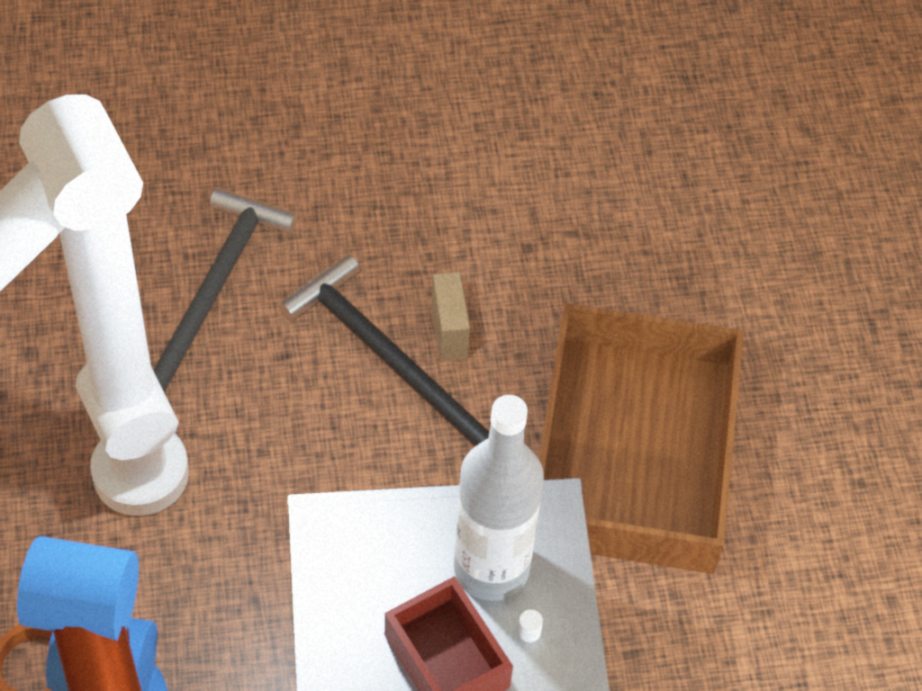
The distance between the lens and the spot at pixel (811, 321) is 2.38 meters.
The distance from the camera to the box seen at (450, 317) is 2.28 meters.
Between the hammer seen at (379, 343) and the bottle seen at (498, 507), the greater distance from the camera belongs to the hammer.
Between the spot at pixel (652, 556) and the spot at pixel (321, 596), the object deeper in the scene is the spot at pixel (652, 556).
